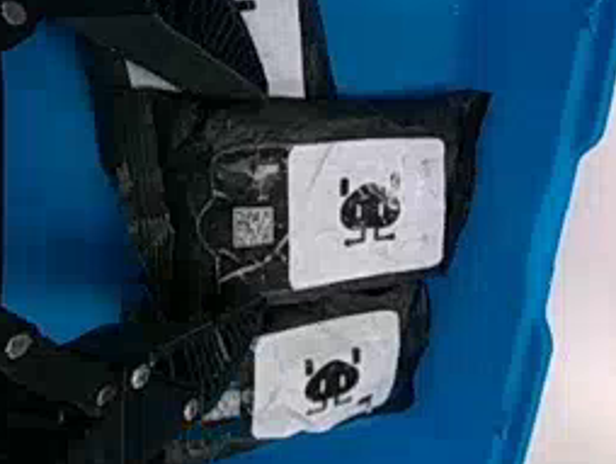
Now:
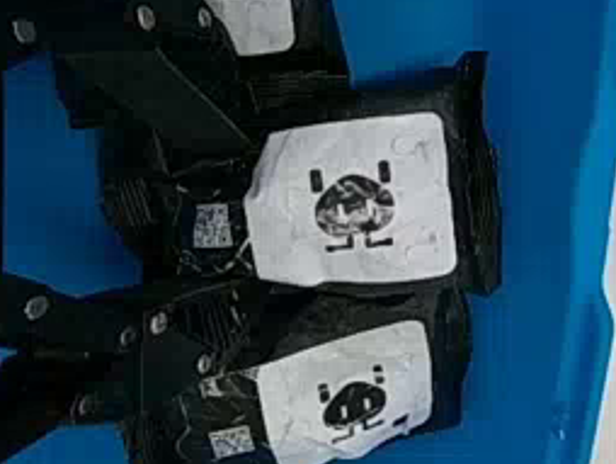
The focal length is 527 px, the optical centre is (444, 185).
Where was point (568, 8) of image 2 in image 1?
[537, 88]
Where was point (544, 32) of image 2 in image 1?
[515, 103]
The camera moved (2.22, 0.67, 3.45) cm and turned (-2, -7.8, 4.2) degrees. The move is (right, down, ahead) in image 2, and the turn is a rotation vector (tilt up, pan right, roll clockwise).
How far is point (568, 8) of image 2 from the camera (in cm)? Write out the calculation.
Same point in image 1: (537, 88)
Lens distortion: small
Corrected for the turn = (537, 88) rotated by (2, 7.8, -4.2) degrees = (606, 56)
Shift in y = 56 - 8 = 48 px
Pixels from centre = 56 - 185 = -129 px
Depth = (focal length * move down - pixels from centre * move ahead) / shift = (527 * 0.67 - (-129) * 3.45) / 48 = (353.09 - (-445.05)) / 48 = 798.14 / 48 = 16.6 cm
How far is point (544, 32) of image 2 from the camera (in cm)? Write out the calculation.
Same point in image 1: (515, 103)
Lens distortion: small
Corrected for the turn = (515, 103) rotated by (2, 7.8, -4.2) degrees = (583, 74)
Shift in y = 74 - 32 = 42 px
Pixels from centre = 74 - 185 = -111 px
Depth = (focal length * move down - pixels from centre * move ahead) / shift = (527 * 0.67 - (-111) * 3.45) / 42 = (353.09 - (-382.95)) / 42 = 736.04 / 42 = 17.5 cm
